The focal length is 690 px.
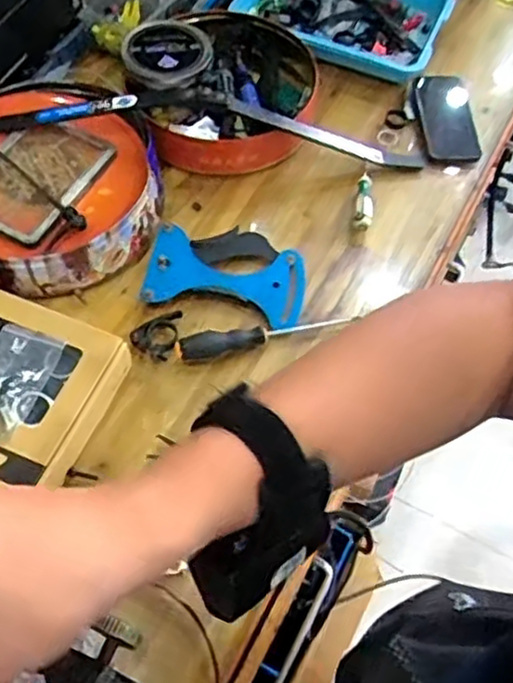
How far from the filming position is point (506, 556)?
1516mm

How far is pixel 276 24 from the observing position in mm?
1065

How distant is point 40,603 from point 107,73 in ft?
2.788

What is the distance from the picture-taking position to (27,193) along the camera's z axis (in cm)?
82.9

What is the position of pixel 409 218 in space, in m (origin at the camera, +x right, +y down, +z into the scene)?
(0.214, -0.172, 0.959)

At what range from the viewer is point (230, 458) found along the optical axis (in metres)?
0.279

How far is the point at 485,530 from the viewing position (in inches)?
59.89

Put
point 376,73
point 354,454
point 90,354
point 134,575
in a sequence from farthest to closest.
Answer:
point 376,73 → point 90,354 → point 354,454 → point 134,575

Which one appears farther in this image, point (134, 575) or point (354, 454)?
point (354, 454)

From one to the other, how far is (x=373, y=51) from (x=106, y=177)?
20.80 inches

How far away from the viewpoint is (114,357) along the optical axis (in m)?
0.758

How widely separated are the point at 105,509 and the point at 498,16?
4.415 ft

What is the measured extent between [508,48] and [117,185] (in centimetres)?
90.7

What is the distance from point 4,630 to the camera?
0.785 feet

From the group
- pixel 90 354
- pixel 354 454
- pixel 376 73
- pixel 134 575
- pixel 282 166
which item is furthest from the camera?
pixel 376 73

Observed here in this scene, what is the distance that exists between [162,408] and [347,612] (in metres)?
0.366

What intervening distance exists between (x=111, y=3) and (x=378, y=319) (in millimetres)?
940

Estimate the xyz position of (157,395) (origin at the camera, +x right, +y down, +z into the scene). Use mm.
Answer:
(-113, 61, 790)

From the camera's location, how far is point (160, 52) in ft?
3.054

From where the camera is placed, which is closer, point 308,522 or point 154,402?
point 308,522

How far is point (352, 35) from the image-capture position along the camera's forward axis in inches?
43.97

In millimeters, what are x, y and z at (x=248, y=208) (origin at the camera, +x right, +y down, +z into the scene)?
(-12, -191, 979)
